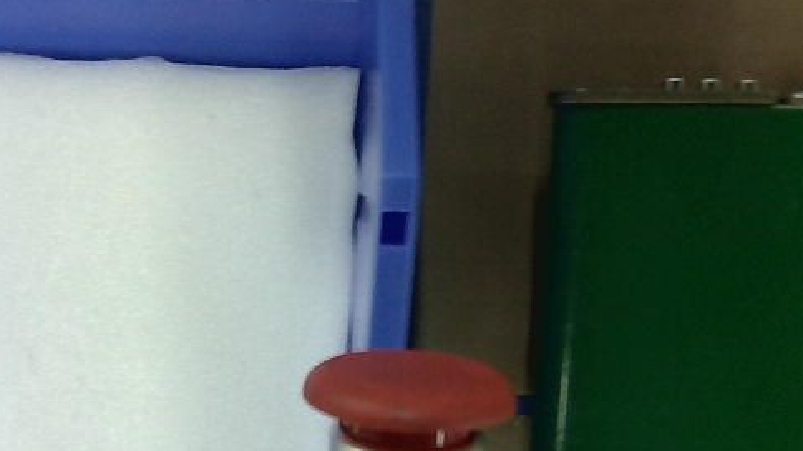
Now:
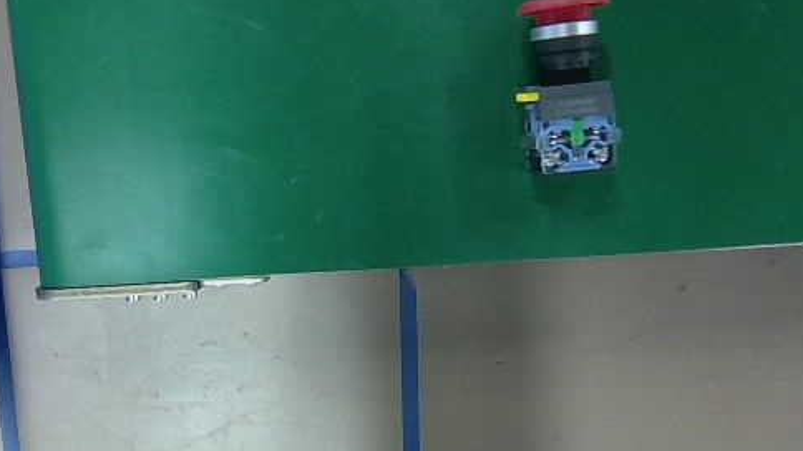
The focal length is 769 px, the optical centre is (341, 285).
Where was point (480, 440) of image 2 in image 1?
out of view
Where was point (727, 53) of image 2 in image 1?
out of view
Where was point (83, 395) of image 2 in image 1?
out of view
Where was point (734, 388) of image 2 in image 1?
out of view
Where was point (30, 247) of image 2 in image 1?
hidden
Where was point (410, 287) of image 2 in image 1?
out of view
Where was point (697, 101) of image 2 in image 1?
out of view
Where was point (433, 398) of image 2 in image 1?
out of view
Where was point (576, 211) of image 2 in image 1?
out of view
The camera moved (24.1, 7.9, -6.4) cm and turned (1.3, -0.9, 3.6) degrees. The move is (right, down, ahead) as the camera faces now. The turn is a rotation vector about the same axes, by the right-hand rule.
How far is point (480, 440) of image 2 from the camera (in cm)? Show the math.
In image 1: out of view, so can't triangulate
Depth ~ 46.4 cm
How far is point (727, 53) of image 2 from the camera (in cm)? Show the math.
In image 1: out of view, so can't triangulate
Depth ~ 36.6 cm
